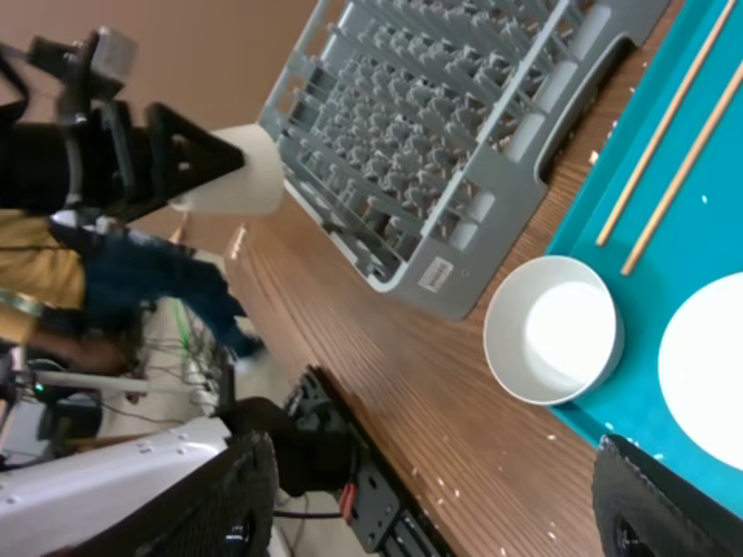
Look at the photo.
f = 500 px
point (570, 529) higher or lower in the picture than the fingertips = lower
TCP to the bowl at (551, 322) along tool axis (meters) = 0.318
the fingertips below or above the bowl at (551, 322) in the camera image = below
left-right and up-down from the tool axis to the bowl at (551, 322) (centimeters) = 10.4 right, 15.1 down
